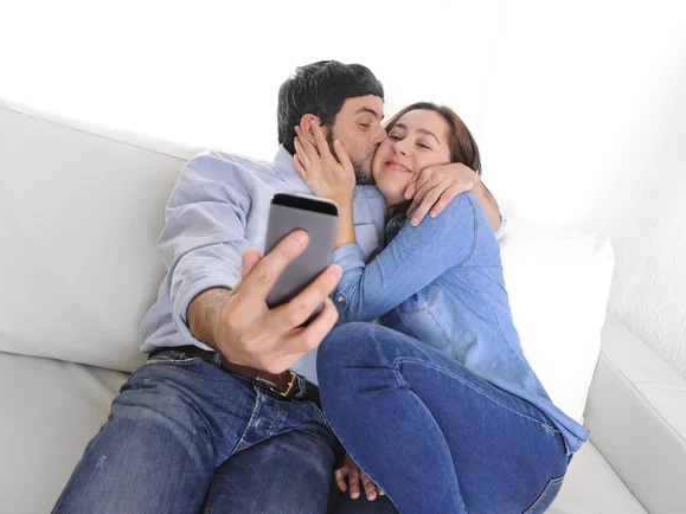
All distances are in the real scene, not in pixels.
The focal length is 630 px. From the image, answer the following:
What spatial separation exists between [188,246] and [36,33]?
2.98ft

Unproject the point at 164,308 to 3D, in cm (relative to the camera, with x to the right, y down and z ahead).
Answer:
(-33, 10, 118)

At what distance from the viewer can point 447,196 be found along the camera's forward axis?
1.16m

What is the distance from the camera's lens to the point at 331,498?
112 centimetres

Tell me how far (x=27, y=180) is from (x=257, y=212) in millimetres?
459

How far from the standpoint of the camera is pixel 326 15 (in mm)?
1681

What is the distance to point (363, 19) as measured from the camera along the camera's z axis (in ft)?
5.60

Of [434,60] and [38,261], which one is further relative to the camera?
[434,60]

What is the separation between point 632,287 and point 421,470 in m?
0.96

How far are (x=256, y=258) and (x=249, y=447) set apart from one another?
0.54 metres

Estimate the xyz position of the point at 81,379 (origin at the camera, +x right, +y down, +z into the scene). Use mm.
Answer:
(-524, 246, 1262)

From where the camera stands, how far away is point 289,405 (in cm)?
113

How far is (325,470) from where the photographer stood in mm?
1078

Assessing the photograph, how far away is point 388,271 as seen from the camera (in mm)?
1114

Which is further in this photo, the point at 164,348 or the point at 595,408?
the point at 595,408

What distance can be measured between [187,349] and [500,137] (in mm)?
1221

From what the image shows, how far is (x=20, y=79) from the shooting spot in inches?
62.2

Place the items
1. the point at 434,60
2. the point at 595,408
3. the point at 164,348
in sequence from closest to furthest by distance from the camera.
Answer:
1. the point at 164,348
2. the point at 595,408
3. the point at 434,60

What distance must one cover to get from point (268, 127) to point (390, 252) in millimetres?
769

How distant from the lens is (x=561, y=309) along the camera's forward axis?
136 centimetres

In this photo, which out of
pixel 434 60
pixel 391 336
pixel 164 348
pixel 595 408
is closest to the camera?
pixel 391 336

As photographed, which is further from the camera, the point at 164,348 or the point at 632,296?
the point at 632,296

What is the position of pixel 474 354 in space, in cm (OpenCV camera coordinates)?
(24, 18, 113)
